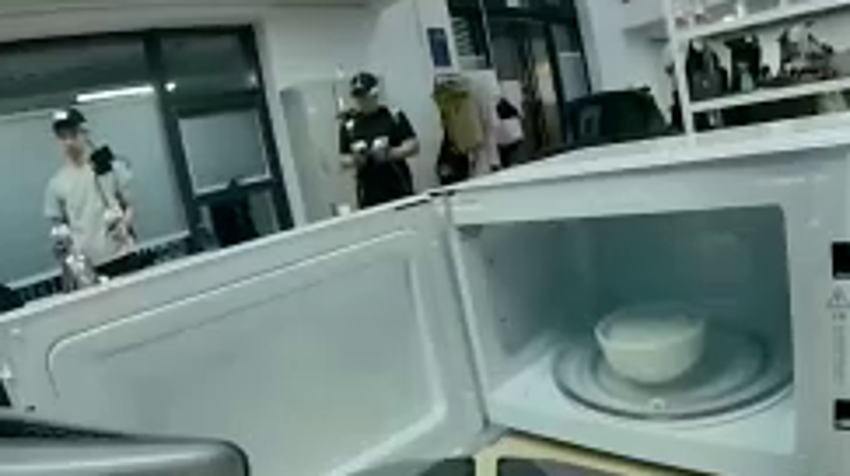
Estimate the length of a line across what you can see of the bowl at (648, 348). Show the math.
Real size ~ 9.3 cm
Edges: (599, 348), (704, 348)
Size in the image = 704 - 599 = 105 px
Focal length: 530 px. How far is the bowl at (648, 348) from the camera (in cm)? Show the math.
Depth = focal length * real size / size in the image = 530 * 9.3 / 105 = 46.9 cm
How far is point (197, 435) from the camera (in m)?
0.339
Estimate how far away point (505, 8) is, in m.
5.570
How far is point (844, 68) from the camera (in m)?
2.652
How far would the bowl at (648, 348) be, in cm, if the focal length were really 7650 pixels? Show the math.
Depth = focal length * real size / size in the image = 7650 * 9.3 / 105 = 677.6 cm
